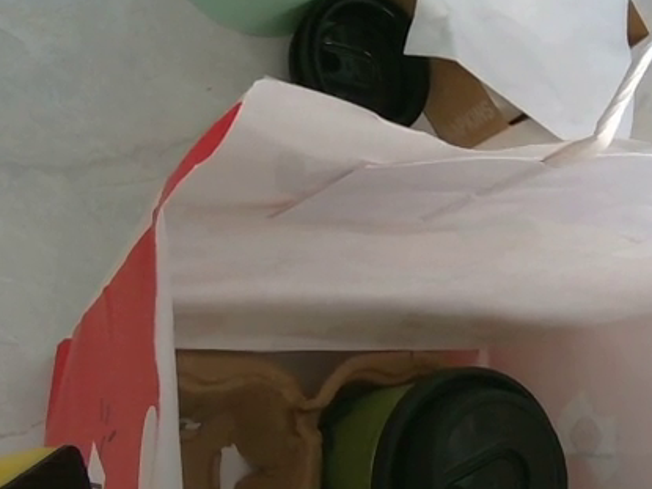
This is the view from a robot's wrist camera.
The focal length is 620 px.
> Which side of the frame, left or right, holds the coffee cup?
Right
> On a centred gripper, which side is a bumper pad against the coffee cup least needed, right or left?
Left
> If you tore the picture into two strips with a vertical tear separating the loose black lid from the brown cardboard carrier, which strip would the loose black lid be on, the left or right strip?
Right
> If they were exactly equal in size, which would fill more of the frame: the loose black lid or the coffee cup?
The coffee cup
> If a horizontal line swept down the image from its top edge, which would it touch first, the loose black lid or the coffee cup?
The loose black lid
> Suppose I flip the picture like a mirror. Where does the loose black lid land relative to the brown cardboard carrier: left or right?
Left
